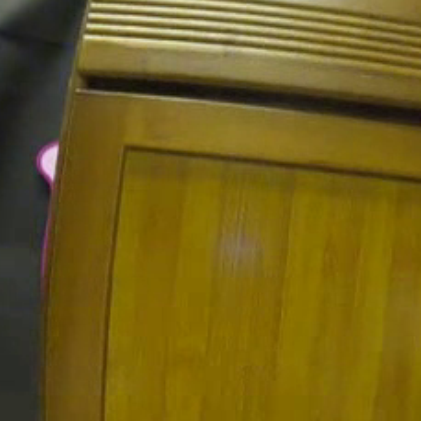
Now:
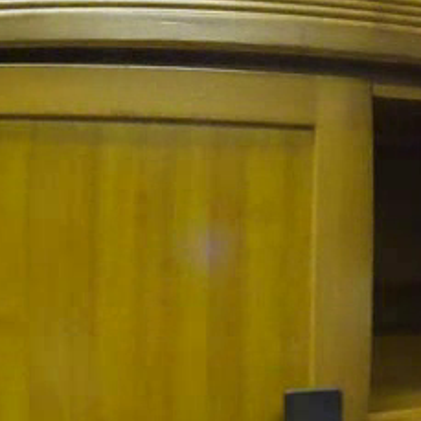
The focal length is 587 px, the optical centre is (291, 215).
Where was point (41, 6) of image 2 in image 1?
[234, 44]
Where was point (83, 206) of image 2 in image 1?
[273, 250]
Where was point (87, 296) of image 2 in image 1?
[269, 336]
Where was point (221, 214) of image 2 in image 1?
[401, 264]
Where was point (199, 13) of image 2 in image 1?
[391, 69]
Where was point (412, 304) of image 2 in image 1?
out of view
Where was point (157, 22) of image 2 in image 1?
[352, 74]
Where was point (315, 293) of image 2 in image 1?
out of view
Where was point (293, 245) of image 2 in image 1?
out of view
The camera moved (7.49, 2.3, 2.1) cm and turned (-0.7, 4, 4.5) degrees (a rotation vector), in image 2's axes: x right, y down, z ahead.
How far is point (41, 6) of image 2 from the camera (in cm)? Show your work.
Same point in image 1: (234, 44)
Lens distortion: too large to triangulate
Depth by eye ≈ 27.8 cm
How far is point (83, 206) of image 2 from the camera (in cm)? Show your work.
Same point in image 1: (273, 250)
Lens distortion: too large to triangulate
Depth by eye ≈ 28.2 cm
